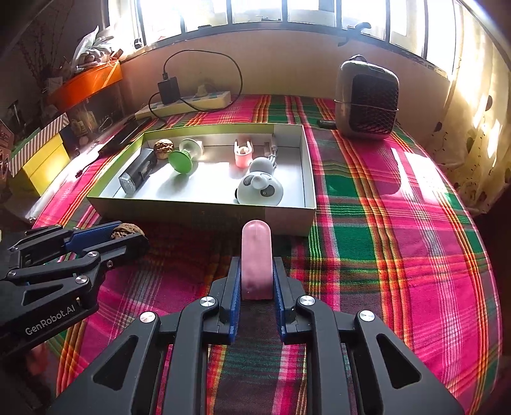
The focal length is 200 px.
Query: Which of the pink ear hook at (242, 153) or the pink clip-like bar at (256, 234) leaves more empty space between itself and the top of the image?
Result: the pink clip-like bar
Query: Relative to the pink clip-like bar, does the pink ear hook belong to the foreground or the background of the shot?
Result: the background
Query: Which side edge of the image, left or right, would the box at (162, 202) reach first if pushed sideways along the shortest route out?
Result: left
